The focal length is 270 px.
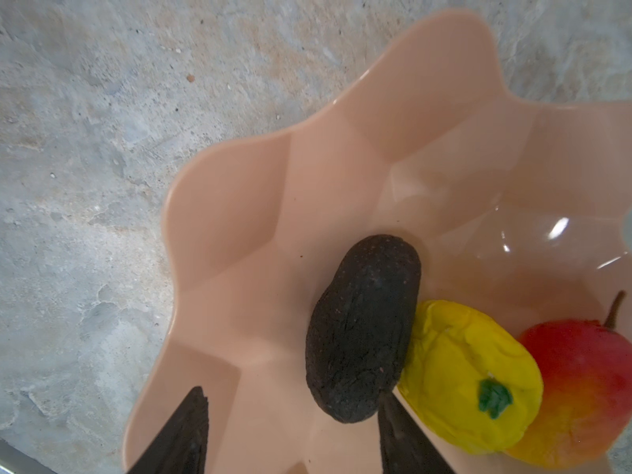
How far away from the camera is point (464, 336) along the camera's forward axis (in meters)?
0.12

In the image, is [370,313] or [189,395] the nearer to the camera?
[189,395]

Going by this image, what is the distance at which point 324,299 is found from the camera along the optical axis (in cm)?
13.5

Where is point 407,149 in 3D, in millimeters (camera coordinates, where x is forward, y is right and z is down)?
(130, 43, -38)

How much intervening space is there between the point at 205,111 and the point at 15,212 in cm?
10.9

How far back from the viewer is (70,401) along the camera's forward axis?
149 millimetres

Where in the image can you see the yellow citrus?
[470, 377]

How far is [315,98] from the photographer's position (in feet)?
0.49

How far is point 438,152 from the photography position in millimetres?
131

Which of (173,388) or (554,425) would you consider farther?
(554,425)

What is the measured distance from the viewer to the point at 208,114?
0.14 m

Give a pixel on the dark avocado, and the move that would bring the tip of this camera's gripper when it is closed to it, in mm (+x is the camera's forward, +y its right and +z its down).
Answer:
[363, 328], offset (29, 26, -14)

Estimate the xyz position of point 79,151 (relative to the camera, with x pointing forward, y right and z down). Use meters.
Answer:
(0.134, -0.122, -0.041)

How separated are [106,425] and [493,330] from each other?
0.22m

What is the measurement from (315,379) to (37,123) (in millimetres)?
181

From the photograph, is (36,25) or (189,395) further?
(36,25)

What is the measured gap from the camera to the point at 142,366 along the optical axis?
15.3 cm

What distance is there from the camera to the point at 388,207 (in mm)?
146

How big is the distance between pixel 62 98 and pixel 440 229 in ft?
0.68
